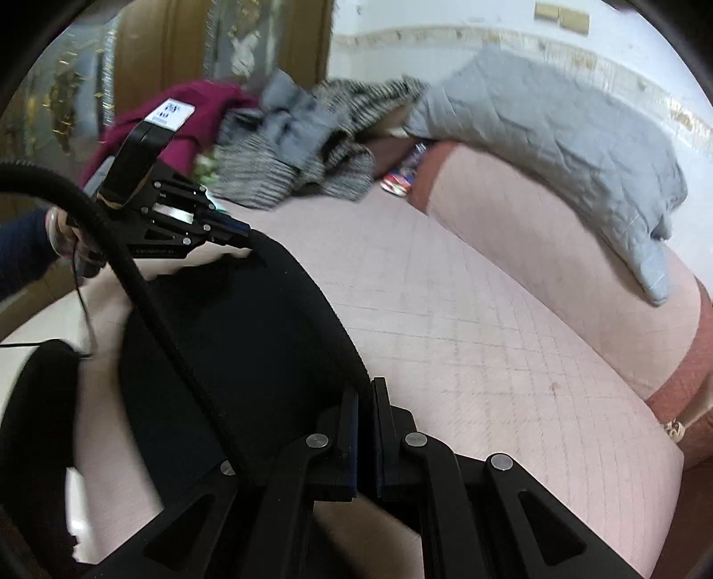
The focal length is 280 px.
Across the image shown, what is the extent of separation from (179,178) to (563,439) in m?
0.524

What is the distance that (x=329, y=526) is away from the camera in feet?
0.561

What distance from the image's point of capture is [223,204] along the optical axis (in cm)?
48.5

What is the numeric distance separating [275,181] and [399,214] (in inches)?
10.49

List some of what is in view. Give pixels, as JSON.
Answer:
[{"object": "wooden door", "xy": [187, 58]}, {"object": "black cable", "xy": [143, 291]}]

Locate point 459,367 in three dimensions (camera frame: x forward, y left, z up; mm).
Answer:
(300, -118, -61)

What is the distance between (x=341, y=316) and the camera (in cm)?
33.0

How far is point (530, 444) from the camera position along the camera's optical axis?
23.4 cm

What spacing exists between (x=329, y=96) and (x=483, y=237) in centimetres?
49.7

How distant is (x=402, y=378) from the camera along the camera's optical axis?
0.927 feet

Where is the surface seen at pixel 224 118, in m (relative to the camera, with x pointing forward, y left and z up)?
(0.430, 0.291, 0.427)

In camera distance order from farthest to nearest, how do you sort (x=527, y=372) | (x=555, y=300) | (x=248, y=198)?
(x=248, y=198), (x=555, y=300), (x=527, y=372)

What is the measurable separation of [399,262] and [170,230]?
0.327m

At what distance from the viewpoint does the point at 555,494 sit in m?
0.189

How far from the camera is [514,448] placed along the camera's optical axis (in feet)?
0.758

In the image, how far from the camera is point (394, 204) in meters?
0.583

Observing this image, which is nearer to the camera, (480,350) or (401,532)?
(401,532)

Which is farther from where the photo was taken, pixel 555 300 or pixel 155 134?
pixel 555 300
